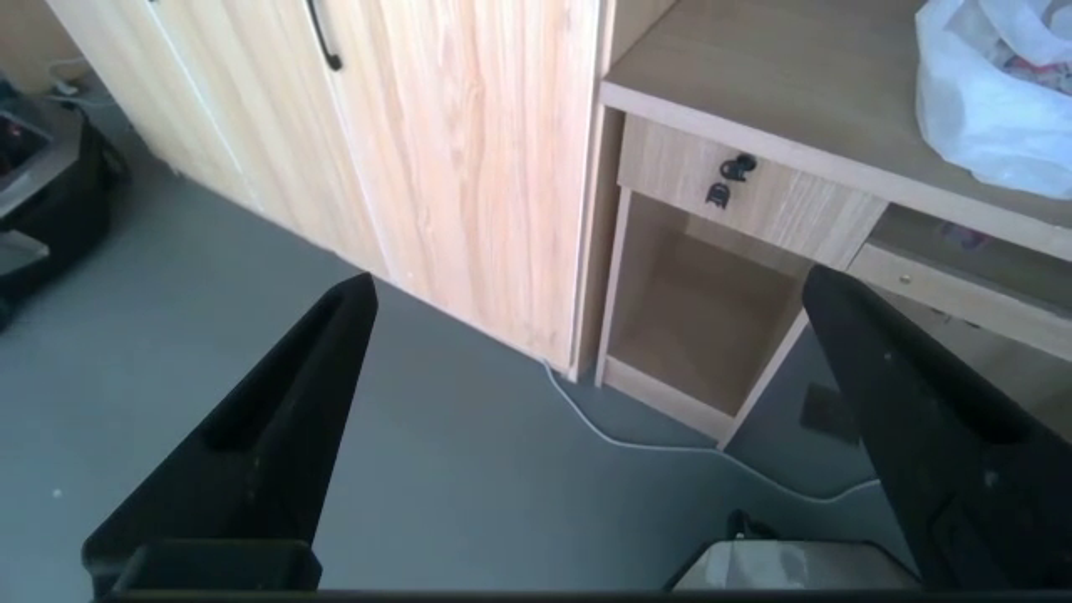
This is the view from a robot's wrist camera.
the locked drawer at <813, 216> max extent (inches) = 11.2
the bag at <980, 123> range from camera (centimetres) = 50.1
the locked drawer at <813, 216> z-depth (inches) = 24.4
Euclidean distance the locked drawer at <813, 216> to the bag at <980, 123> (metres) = 0.163
